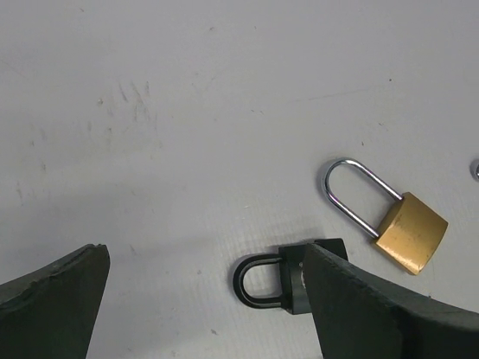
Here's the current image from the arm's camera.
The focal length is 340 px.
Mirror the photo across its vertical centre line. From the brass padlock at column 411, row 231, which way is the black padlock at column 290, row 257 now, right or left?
right
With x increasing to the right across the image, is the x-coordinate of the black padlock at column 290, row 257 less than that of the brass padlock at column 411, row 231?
yes
